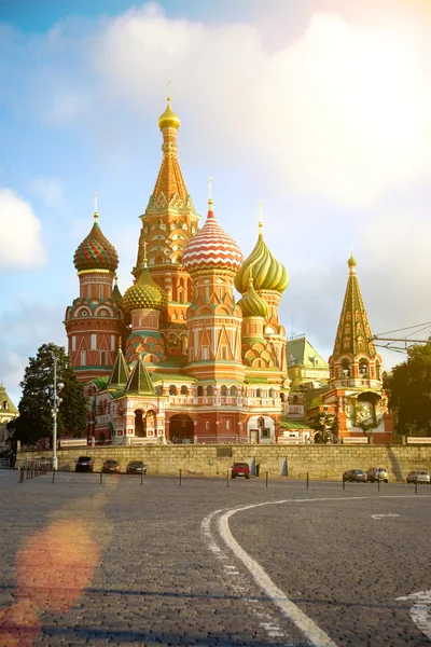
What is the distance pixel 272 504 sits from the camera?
2689 cm

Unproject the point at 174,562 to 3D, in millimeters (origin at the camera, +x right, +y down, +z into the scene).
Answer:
(-603, 3471, 11992)

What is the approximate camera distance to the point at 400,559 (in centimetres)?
1301

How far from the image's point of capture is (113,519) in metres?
19.4

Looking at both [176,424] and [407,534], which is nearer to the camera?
[407,534]

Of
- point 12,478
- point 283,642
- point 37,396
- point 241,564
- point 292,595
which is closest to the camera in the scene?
point 283,642

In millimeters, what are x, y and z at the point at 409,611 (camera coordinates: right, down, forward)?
(2031, 3010, 8609)

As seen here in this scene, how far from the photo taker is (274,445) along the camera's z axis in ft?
220

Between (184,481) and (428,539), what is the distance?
1317 inches

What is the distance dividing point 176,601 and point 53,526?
8875 mm

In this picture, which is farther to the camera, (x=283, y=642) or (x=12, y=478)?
(x=12, y=478)

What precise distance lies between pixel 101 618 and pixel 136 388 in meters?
65.8

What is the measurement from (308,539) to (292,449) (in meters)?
52.1

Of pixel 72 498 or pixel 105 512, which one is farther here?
pixel 72 498

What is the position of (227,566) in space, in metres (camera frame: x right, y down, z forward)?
(0.17, 3.40, 11.55)

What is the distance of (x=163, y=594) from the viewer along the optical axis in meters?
9.35

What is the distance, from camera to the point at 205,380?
256 ft

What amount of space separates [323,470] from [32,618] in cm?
6109

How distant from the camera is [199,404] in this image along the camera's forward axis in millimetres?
77438

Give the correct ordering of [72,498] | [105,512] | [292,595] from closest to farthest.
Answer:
[292,595] < [105,512] < [72,498]

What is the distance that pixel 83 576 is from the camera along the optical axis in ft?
34.6

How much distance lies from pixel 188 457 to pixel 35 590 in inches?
2171

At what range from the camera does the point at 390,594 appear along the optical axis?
9.62m
